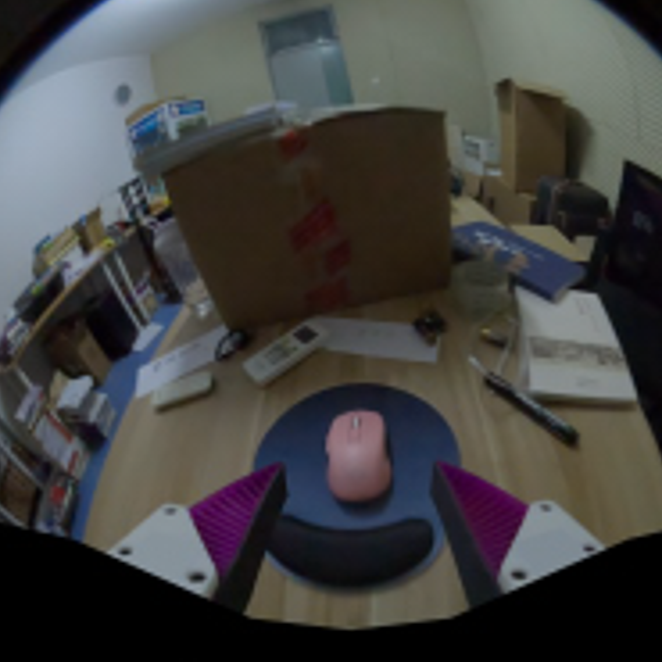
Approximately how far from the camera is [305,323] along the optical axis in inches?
19.99

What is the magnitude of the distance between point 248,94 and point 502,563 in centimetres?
407.1

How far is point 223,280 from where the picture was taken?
48.9cm

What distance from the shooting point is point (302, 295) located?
51.9 cm

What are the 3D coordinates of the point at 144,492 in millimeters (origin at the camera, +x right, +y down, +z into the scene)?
(-263, 216, 330)

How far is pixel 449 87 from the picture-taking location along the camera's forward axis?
2.449m

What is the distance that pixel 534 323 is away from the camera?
392 millimetres

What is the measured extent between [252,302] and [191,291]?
0.194 meters

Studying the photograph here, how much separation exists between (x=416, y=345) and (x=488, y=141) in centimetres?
311.8

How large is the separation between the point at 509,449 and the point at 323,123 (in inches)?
18.11

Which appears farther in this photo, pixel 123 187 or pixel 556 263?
pixel 123 187

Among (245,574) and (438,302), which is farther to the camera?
(438,302)

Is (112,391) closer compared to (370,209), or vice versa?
(370,209)

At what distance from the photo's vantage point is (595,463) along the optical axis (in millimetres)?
226

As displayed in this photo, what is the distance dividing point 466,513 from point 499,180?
2.450 meters

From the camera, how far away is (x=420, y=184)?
1.348ft

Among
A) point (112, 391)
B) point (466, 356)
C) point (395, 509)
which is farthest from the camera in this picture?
point (112, 391)

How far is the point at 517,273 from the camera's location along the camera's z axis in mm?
469

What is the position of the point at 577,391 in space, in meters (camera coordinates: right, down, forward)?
(0.300, 0.071, 0.288)

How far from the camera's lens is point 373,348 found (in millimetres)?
452

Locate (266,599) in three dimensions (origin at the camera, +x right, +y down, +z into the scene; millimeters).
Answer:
(-69, 257, 211)

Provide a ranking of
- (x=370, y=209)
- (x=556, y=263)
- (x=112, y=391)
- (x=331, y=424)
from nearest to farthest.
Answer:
(x=331, y=424) → (x=370, y=209) → (x=556, y=263) → (x=112, y=391)

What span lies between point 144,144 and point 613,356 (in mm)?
4064
